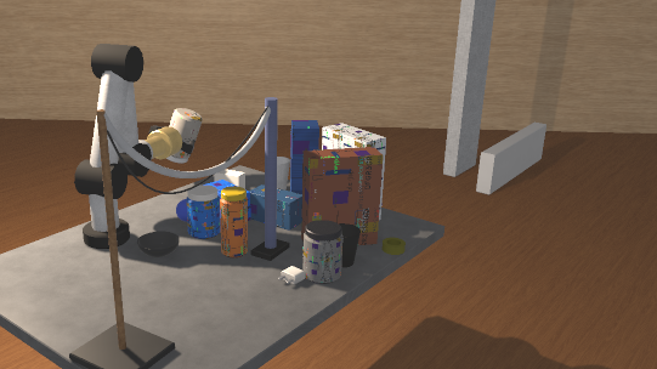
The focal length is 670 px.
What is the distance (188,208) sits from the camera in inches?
60.06

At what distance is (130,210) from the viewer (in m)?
1.68

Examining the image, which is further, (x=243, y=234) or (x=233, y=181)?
(x=233, y=181)

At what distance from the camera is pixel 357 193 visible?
1.50m

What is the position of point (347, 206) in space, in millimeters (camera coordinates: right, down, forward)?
(42, 51, 1504)

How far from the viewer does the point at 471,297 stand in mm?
2710

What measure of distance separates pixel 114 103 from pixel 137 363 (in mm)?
625

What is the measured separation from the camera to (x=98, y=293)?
129.9 cm

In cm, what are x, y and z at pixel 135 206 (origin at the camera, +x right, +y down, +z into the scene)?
(-50.6, 5.9, 170.7)

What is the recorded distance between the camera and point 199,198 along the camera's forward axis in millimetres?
1506

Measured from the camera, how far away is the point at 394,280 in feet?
9.22

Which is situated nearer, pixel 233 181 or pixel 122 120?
pixel 122 120

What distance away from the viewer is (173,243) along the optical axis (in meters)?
1.49

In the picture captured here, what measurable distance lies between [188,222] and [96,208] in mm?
213

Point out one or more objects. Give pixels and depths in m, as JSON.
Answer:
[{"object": "jar", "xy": [233, 221], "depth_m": 1.427}, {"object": "bowl", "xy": [158, 243], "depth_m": 1.497}, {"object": "box", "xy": [285, 206], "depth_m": 1.592}]

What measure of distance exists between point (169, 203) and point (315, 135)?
426 millimetres

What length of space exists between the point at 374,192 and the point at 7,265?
0.82 m
